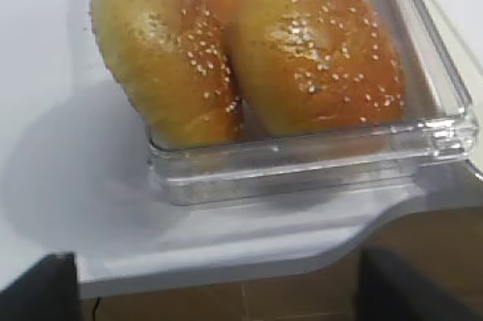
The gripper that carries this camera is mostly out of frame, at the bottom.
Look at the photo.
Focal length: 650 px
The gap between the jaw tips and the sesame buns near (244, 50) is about 14.9 cm.
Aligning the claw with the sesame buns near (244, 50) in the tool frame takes 1.3 cm to the right and 2.2 cm up.
